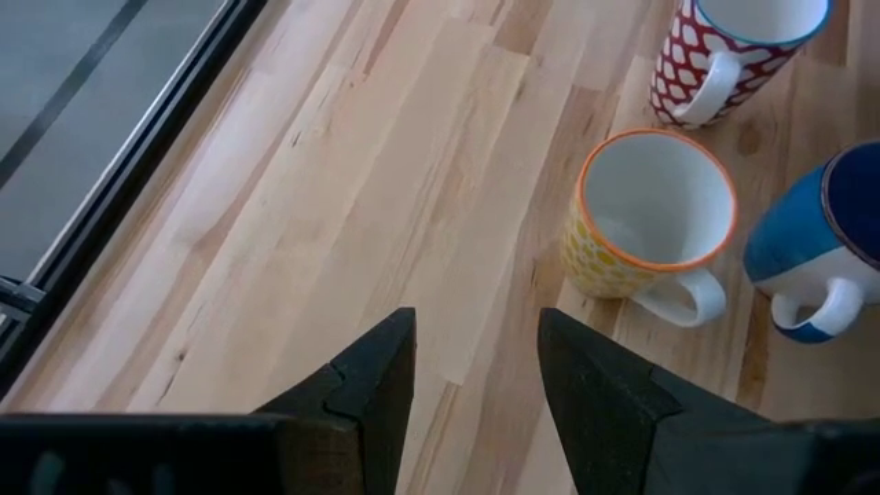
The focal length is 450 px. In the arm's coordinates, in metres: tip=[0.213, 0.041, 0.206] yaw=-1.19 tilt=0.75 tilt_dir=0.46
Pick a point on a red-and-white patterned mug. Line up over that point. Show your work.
Red-and-white patterned mug: at (734, 39)
Spot straight below the gripper: (481, 399)
Offset right in the image: about 0.162 m
Offset up in the image: about 0.201 m
Image right, in the arm's axes = (cos(yaw), sin(yaw)) = (cos(-1.19), sin(-1.19)) = (0.372, -0.928)
Image up, in the arm's axes = (-sin(yaw), cos(yaw)) = (0.928, 0.372)
Move = offset right * image right + offset up * image up = 0.162 * (0.372, -0.928) + 0.201 * (0.928, 0.372) = (0.247, -0.076) m
New position = tip + move = (0.213, 0.041) + (0.247, -0.076) = (0.460, -0.035) m
Distance to move = sqrt(0.247^2 + (-0.076)^2) = 0.258 m
Lined up before the move (within 0.02 m)? 0.258 >= 0.02, so no
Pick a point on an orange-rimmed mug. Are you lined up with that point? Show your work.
Orange-rimmed mug: at (652, 215)
Spot straight below the gripper: (481, 399)
Offset right in the image: about 0.122 m
Offset up in the image: about 0.117 m
Image right, in the arm's axes = (cos(yaw), sin(yaw)) = (cos(-1.19), sin(-1.19)) = (0.372, -0.928)
Image up, in the arm's axes = (-sin(yaw), cos(yaw)) = (0.928, 0.372)
Move = offset right * image right + offset up * image up = 0.122 * (0.372, -0.928) + 0.117 * (0.928, 0.372) = (0.154, -0.070) m
New position = tip + move = (0.213, 0.041) + (0.154, -0.070) = (0.367, -0.029) m
Distance to move = sqrt(0.154^2 + (-0.070)^2) = 0.169 m
Lined up (within 0.02 m)? 0.169 >= 0.02, so no
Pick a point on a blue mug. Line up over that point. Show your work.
Blue mug: at (811, 261)
Spot straight below the gripper: (481, 399)
Offset right in the image: about 0.195 m
Offset up in the image: about 0.068 m
Image right, in the arm's axes = (cos(yaw), sin(yaw)) = (cos(-1.19), sin(-1.19)) = (0.372, -0.928)
Image up, in the arm's axes = (-sin(yaw), cos(yaw)) = (0.928, 0.372)
Move = offset right * image right + offset up * image up = 0.195 * (0.372, -0.928) + 0.068 * (0.928, 0.372) = (0.136, -0.156) m
New position = tip + move = (0.213, 0.041) + (0.136, -0.156) = (0.349, -0.115) m
Distance to move = sqrt(0.136^2 + (-0.156)^2) = 0.207 m
Lined up before the move (within 0.02 m)? 0.207 >= 0.02, so no
